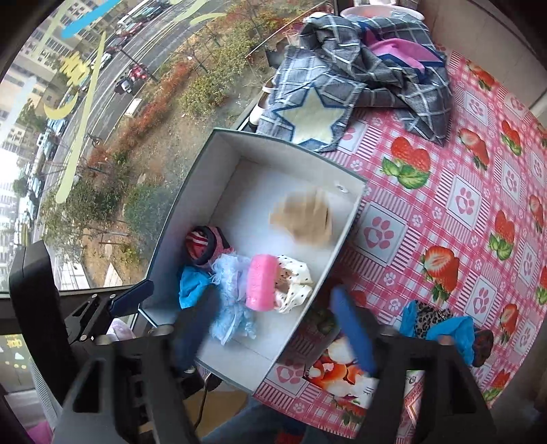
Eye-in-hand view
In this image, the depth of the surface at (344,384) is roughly 206 millimeters.
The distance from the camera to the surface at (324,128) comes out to 302 millimeters.
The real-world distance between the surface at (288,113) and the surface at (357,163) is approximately 136 millimeters.
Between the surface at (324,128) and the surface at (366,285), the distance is 249 millimeters.
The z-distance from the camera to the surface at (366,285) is 275 millimeters.
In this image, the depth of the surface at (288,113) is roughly 298 millimeters.
